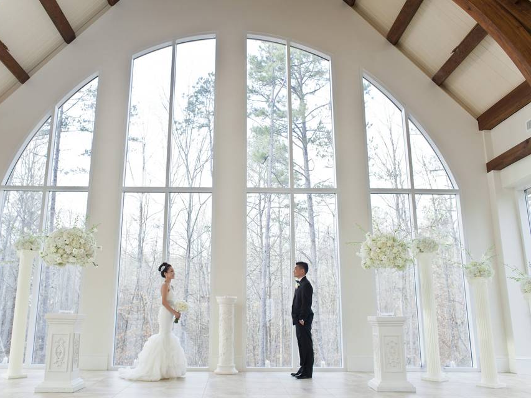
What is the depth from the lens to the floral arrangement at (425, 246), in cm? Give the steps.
Edges: (411, 246), (439, 243)
Actual span across the view ≈ 37.4 cm
Apparent span = √((439 − 411)² + (246 − 243)²) = 28 px
Focal length ≈ 460 px
Depth = focal length × actual span ÷ apparent span = 460 × 37.4 ÷ 28 = 614.4 cm
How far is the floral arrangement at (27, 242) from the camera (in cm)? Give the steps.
Edges: (14, 242), (41, 242)
Actual span across the view ≈ 36.1 cm
Apparent span = 41 − 14 = 27 px
Depth = focal length × actual span ÷ apparent span = 460 × 36.1 ÷ 27 = 615.0 cm
